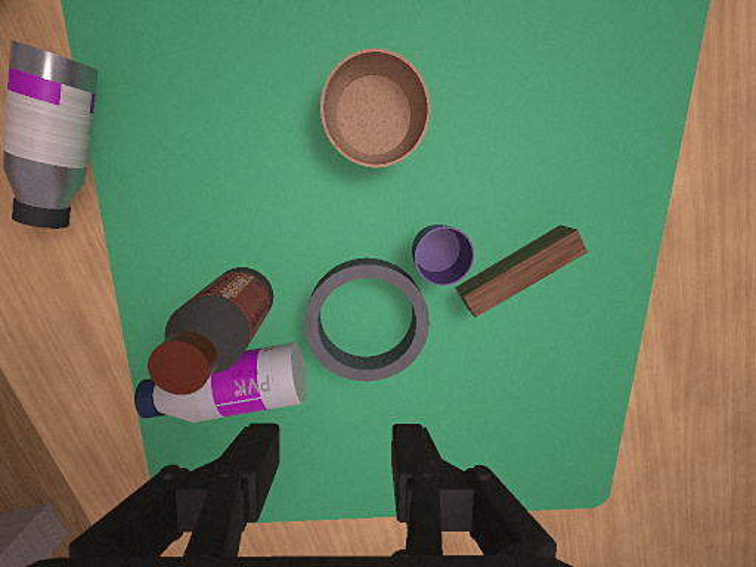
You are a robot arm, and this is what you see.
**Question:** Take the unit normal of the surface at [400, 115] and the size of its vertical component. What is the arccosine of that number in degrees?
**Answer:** About 0°.

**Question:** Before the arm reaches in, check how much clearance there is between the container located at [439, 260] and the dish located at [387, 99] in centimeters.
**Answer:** About 5.1 cm.

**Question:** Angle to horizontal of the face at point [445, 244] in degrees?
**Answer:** About 0°.

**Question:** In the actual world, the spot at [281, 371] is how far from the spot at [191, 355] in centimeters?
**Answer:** About 9.8 cm.

